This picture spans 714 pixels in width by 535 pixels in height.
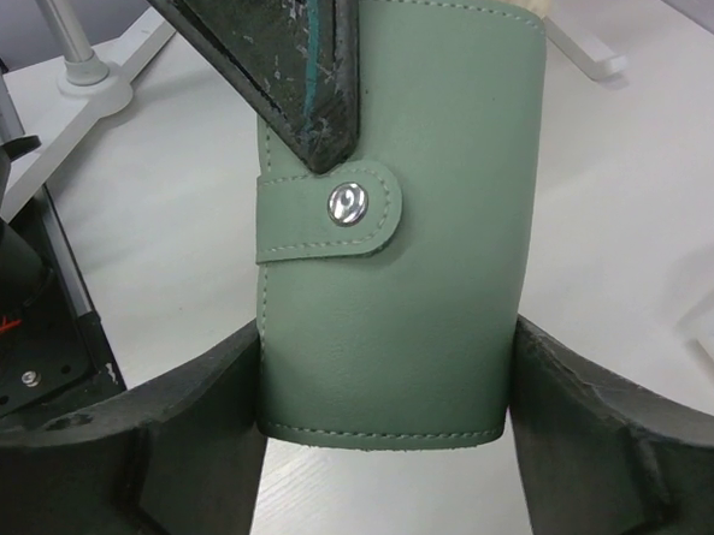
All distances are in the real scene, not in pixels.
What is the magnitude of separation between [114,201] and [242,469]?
0.40 metres

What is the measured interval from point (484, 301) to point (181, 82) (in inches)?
19.94

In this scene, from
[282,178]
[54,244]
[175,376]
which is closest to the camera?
[175,376]

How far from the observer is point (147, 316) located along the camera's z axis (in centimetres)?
39.9

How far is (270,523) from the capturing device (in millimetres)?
321

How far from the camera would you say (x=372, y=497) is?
32.6 cm

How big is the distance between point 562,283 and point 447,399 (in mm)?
319

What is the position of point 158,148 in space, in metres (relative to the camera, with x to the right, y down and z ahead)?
(-0.182, -0.110, 0.491)

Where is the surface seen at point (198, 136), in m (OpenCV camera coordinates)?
(-0.148, -0.123, 0.499)

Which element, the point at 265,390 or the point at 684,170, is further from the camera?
the point at 684,170

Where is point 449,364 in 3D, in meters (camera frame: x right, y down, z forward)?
(0.021, 0.022, 0.118)

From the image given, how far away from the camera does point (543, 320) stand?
385mm

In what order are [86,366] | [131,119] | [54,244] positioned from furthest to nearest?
[131,119], [54,244], [86,366]

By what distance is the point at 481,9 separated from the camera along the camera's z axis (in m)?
0.12

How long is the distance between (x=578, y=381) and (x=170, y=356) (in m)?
0.34

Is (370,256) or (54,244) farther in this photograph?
(54,244)

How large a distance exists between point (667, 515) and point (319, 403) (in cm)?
7.5

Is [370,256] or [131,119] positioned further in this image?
[131,119]

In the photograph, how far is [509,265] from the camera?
122mm

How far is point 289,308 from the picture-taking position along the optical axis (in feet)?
0.40

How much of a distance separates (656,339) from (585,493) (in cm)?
34.9

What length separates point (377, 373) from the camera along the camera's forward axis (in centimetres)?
11.7

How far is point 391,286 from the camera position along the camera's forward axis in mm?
116
